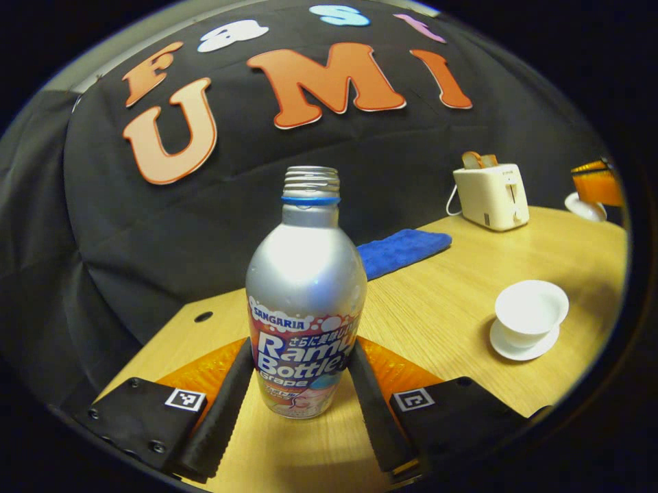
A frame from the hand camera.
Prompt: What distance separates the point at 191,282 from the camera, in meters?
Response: 0.511 meters

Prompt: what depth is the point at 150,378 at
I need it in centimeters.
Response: 20.1 centimeters

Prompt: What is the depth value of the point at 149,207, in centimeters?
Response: 40.2 centimeters

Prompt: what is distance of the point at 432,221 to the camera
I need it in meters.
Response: 0.623 meters

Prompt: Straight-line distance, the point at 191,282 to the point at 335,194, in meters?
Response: 0.582 meters

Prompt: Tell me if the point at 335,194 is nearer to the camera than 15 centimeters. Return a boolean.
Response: True

